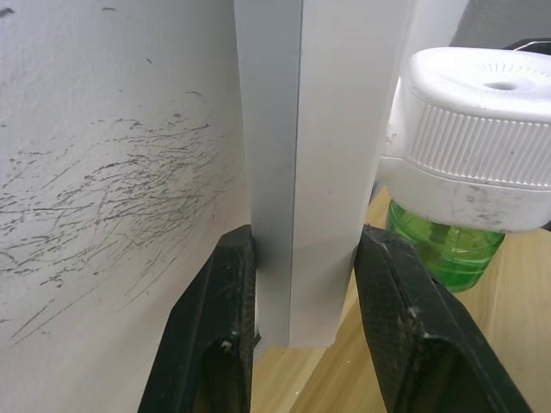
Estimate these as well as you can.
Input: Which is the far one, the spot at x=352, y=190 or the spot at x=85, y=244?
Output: the spot at x=85, y=244
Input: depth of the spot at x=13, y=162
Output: roughly 7 cm
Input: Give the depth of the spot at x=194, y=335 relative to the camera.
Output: roughly 6 cm
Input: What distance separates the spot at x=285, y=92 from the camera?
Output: roughly 6 cm
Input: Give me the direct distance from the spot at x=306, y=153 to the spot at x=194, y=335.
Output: roughly 4 cm
